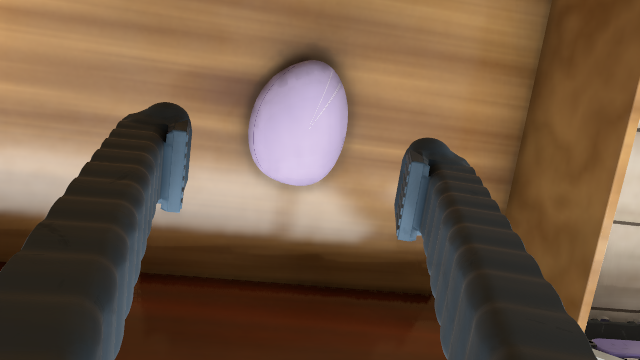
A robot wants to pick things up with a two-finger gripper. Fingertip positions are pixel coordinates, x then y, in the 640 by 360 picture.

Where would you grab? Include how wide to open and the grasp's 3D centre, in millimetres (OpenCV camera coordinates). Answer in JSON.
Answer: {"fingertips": [[235, 107], [356, 131]], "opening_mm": 90, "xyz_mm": [-16, -43, 434]}

